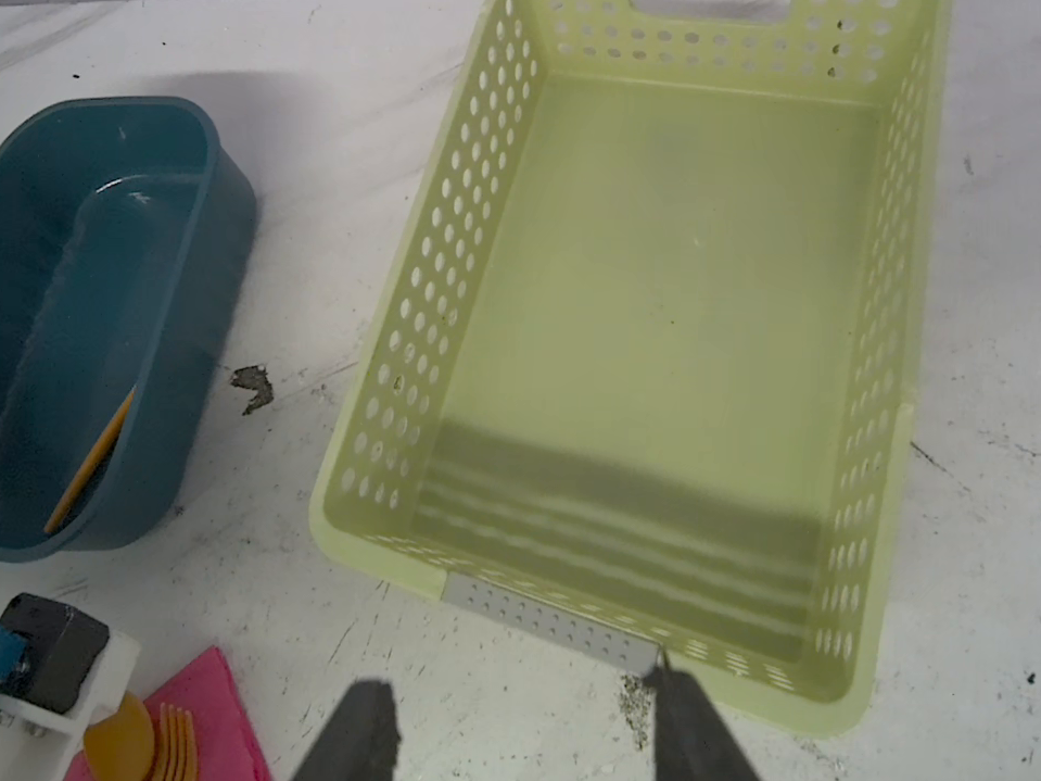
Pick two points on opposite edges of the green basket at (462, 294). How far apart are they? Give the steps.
Actual size ≈ 21.3 cm
Edge pixels: (390, 273), (920, 356)
Apparent size = √((920 − 390)² + (356 − 273)²) = 536 px
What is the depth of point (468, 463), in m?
0.37
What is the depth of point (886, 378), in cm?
27.6
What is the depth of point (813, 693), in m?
0.25
